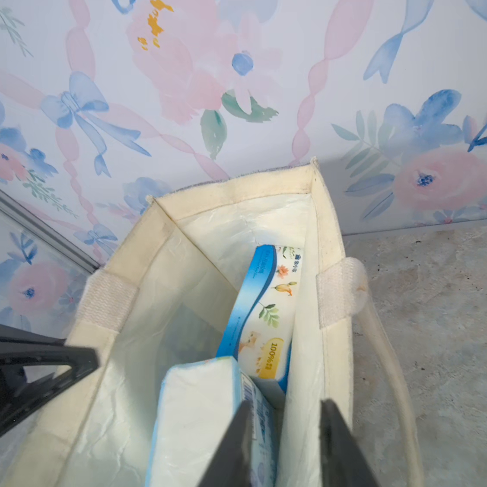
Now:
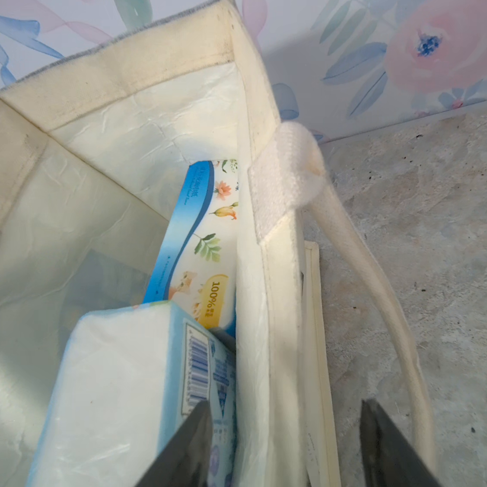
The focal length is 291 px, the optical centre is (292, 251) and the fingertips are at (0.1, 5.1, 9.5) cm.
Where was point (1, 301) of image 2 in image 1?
[131, 339]
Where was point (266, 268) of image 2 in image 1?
[325, 347]
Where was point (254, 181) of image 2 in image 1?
[321, 285]
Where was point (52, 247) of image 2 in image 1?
[163, 301]
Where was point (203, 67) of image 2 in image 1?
[287, 193]
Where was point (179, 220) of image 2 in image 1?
[247, 289]
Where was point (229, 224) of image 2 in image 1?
[286, 298]
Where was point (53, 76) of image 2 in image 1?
[192, 191]
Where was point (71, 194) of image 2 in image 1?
[179, 262]
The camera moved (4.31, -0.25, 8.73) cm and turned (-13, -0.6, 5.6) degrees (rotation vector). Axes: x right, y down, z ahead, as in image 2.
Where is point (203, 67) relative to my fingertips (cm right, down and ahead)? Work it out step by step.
Match in image 1: (287, 193)
Lens distortion: small
With the camera's turn undone = (287, 193) rotated by (13, 0.6, -5.6) degrees = (280, 121)
Disparity in x = 280 - 203 = 77 px
Pixels from centre = 280 - 292 = -12 px
Depth = (focal length * move right - pixels from centre * move ahead) / disparity = (291 * 4.31 - (-12) * 8.73) / 77 = (1254.21 - (-104.76)) / 77 = 1358.97 / 77 = 17.6 cm
Right of the camera: about -5.4 cm
Down from the camera: about -10.3 cm
From the fingertips = (right, down, depth) - fingertips = (-5.4, -10.3, 17.6) - (0.1, 5.1, 9.5) = (-5.5, -15.4, 8.1) cm
Is that point where the fingertips would close? no
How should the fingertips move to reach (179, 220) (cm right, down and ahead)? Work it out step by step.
Match in image 1: (247, 289)
Lens distortion: small
With the camera's turn undone = (247, 289) rotated by (13, 0.6, -5.6) degrees = (251, 227)
Disparity in x = 251 - 179 = 72 px
Pixels from centre = 251 - 292 = -41 px
Depth = (focal length * move right - pixels from centre * move ahead) / disparity = (291 * 4.31 - (-41) * 8.73) / 72 = (1254.21 - (-357.93)) / 72 = 1612.14 / 72 = 22.4 cm
Right of the camera: about -8.7 cm
Down from the camera: about -2.2 cm
From the fingertips = (right, down, depth) - fingertips = (-8.7, -2.2, 22.4) - (0.1, 5.1, 9.5) = (-8.8, -7.3, 12.9) cm
Is that point where the fingertips would close? no
